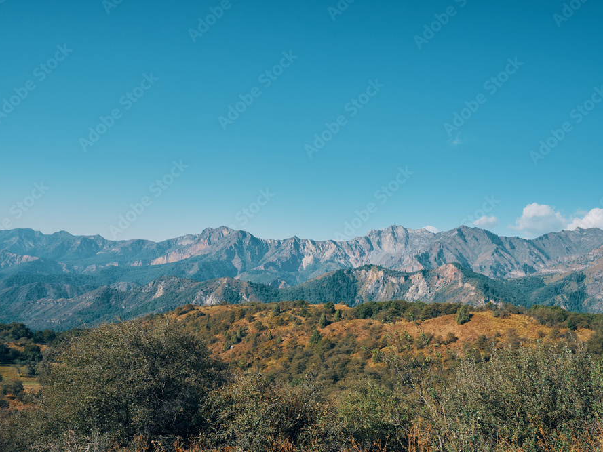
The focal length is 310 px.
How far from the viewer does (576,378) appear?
17.8 meters

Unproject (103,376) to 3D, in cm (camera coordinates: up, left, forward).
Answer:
(-1056, 1377, 2123)

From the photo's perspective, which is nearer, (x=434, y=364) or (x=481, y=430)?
(x=481, y=430)

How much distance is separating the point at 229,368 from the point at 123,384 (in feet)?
60.3

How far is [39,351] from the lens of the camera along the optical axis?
78140 millimetres

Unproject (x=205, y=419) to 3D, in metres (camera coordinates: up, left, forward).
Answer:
(-13.19, 6.54, 20.78)

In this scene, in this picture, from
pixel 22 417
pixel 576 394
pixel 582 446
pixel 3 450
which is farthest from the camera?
pixel 22 417

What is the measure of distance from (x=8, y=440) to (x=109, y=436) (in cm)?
1024

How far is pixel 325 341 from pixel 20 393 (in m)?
58.3

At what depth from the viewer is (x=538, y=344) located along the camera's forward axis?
2160 cm

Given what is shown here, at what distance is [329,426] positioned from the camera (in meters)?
19.2

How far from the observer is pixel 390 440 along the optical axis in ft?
69.7

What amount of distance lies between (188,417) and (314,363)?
50954mm

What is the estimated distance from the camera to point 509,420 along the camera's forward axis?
1722cm

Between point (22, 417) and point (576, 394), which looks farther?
point (22, 417)

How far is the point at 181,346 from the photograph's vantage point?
2595cm

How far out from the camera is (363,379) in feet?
120

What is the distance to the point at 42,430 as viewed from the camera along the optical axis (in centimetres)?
2108

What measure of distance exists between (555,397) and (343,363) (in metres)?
52.1

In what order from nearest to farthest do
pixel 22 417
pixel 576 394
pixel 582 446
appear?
pixel 582 446
pixel 576 394
pixel 22 417

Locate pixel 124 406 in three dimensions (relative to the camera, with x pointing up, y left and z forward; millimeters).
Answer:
(-12370, 12010, 20713)

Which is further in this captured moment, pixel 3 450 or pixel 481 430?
pixel 3 450

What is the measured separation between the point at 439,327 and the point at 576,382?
59399 millimetres
